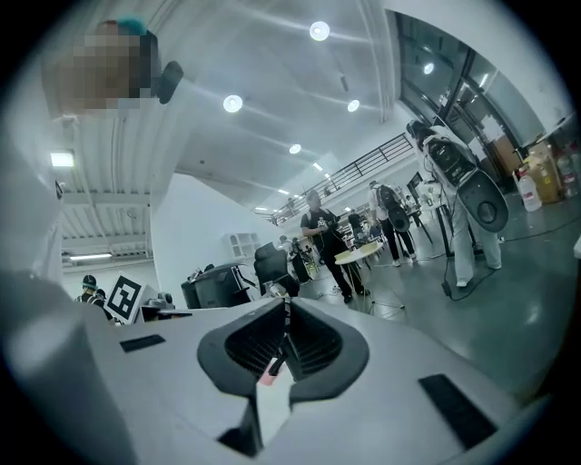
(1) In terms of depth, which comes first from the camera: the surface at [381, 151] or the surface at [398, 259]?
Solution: The surface at [398, 259].
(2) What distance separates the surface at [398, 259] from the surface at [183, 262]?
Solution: That's roughly 3.89 m.
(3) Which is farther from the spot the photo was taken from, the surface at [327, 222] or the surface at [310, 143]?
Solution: Farther: the surface at [310, 143]
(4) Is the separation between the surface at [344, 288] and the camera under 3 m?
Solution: yes
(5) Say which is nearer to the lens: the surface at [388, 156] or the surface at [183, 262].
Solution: The surface at [183, 262], it seems.
